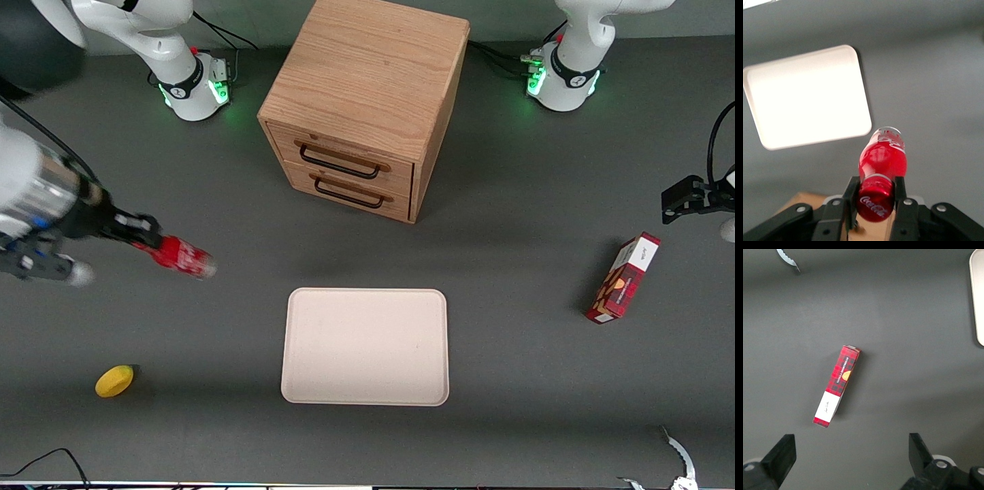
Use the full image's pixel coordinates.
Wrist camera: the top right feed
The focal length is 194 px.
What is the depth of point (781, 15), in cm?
54.5
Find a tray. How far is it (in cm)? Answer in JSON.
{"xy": [804, 95], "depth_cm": 58.4}
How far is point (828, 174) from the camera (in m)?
0.63
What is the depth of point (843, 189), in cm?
63.6
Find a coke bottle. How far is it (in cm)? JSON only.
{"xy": [882, 163], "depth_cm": 15.8}
